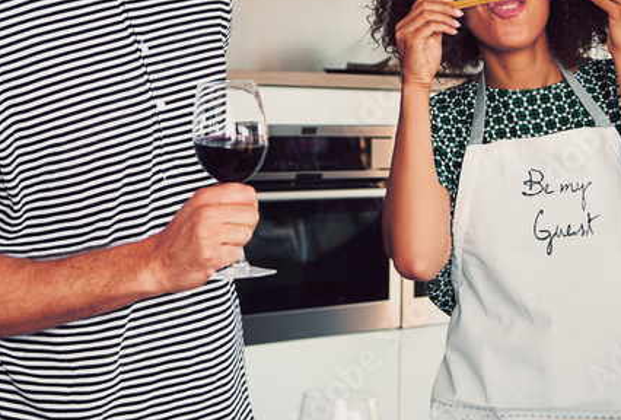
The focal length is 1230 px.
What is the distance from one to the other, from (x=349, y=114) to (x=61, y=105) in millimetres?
1914

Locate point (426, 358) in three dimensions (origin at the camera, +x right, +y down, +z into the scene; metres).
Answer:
(0.32, 0.41, 3.51)

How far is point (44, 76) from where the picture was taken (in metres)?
1.47

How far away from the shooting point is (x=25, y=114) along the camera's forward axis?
1.45 m

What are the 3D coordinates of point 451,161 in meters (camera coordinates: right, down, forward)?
(0.23, -0.08, 2.02)

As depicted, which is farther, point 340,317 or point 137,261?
point 340,317

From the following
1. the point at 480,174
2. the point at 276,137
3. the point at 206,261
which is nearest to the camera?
the point at 206,261

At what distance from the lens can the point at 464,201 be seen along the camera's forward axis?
77.3 inches

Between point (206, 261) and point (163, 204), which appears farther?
point (163, 204)

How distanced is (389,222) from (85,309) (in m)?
0.69

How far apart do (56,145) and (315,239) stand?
1.86 meters

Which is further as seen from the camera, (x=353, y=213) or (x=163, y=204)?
(x=353, y=213)

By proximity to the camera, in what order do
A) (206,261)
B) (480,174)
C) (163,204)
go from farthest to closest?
1. (480,174)
2. (163,204)
3. (206,261)

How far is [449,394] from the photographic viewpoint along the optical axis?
6.38ft

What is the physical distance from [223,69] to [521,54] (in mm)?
612

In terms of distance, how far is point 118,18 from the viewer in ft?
5.04

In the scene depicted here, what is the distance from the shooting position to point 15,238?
146cm

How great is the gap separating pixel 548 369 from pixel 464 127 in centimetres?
42

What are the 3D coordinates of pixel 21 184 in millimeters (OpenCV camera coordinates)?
(-346, -30, 1455)

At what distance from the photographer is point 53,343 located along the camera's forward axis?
146cm

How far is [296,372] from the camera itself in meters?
3.19

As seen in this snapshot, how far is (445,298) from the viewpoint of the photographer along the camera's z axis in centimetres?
204

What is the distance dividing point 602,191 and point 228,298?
683 mm
